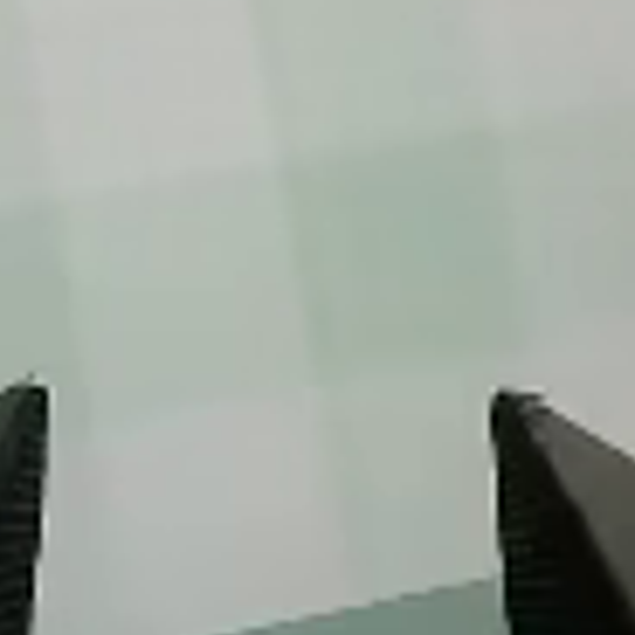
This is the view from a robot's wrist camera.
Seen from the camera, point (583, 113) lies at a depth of 302 mm.
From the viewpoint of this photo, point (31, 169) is 282 mm away.
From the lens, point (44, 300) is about 283 mm away.
